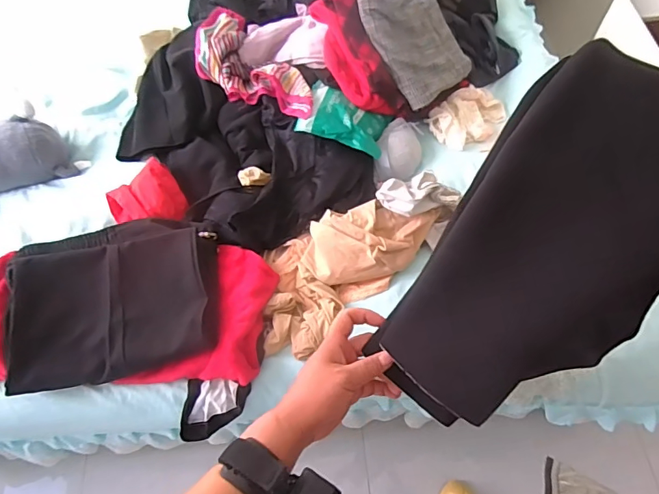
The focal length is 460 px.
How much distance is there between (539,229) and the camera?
1.062ft

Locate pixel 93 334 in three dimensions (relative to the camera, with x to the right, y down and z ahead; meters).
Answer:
(-0.407, 0.153, 0.790)

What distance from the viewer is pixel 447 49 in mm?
1078

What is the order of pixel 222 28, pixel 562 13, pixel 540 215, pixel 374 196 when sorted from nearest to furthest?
pixel 540 215 → pixel 374 196 → pixel 222 28 → pixel 562 13

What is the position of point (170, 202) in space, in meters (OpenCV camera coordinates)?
(-0.312, -0.085, 0.914)

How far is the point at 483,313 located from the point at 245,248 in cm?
59.6

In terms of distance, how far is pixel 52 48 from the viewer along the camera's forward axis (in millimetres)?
1222

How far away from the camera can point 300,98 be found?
3.244ft

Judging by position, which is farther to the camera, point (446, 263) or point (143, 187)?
point (143, 187)

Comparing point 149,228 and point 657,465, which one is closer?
point 149,228

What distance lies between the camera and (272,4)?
1140 mm

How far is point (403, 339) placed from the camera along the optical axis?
384 mm

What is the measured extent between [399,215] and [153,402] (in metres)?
0.561

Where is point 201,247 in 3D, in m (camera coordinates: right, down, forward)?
(-0.235, 0.001, 0.847)

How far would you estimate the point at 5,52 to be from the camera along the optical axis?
1204mm

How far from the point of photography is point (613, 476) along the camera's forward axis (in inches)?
50.82

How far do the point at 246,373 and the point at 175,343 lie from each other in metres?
0.128

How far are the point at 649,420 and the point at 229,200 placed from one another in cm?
92.1

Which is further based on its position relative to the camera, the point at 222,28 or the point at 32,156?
the point at 222,28

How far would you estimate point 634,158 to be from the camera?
1.001 feet

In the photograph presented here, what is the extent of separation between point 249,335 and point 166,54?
0.713m

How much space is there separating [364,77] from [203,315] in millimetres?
609

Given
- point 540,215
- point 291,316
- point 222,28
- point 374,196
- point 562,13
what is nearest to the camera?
point 540,215
